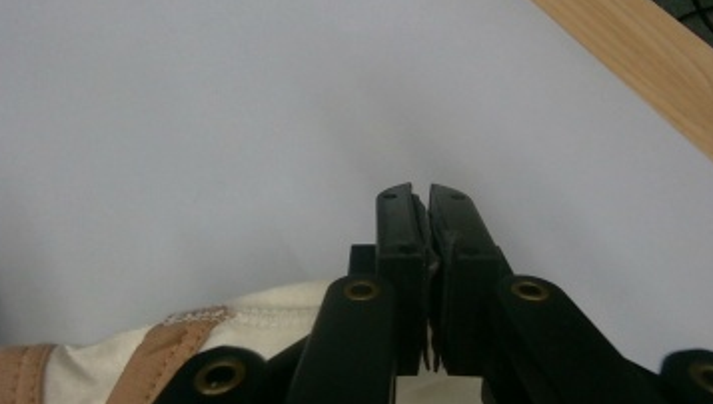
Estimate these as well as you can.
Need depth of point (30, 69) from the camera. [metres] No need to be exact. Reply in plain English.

Maybe 0.23 metres.

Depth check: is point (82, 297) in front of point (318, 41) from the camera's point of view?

Yes

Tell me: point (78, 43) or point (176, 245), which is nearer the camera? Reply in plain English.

Pretty sure it's point (176, 245).

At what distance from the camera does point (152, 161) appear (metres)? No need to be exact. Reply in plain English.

Point (152, 161) sits about 0.20 metres away.

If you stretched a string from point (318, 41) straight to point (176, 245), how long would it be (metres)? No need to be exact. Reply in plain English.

I get 0.13 metres.

